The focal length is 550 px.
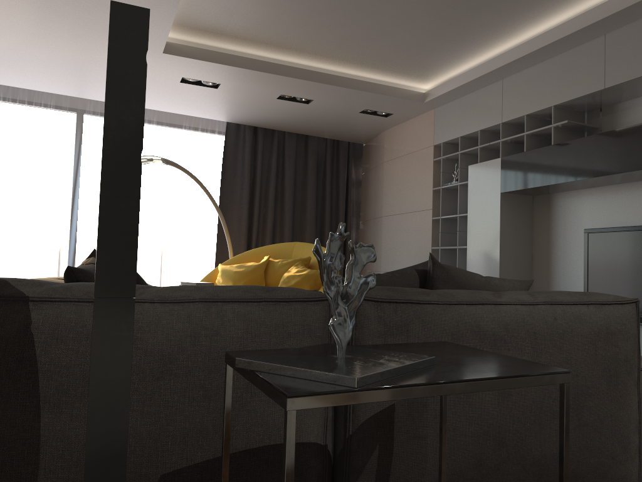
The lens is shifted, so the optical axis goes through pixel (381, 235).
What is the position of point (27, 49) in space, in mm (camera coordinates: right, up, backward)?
(-2975, 1563, -4632)

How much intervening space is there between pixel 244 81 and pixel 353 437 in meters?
4.45

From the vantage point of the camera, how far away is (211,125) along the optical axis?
7258mm

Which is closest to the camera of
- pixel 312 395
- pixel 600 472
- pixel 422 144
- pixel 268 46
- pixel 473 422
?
pixel 312 395

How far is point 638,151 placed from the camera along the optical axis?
3725mm

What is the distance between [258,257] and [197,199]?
5.39ft

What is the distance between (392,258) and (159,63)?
3322 mm

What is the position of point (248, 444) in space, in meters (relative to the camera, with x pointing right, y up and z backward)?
(-0.35, -0.54, -1.44)

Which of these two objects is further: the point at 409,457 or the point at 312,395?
the point at 409,457

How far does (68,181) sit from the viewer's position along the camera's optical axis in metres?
6.31

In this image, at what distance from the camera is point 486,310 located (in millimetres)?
1720

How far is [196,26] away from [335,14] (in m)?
1.20

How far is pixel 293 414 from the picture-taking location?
0.85 meters

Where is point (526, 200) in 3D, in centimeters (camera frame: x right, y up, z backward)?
(135, 32, -512)

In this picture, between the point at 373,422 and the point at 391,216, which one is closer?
the point at 373,422

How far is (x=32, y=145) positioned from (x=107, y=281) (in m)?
6.17

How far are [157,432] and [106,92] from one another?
82cm

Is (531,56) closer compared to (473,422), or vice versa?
(473,422)

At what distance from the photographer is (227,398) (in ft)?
4.04

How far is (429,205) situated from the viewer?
6.03 metres

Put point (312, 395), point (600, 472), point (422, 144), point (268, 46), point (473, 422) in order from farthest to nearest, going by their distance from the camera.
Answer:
point (422, 144), point (268, 46), point (600, 472), point (473, 422), point (312, 395)

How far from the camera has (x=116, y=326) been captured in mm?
1063

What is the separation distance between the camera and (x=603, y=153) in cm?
398
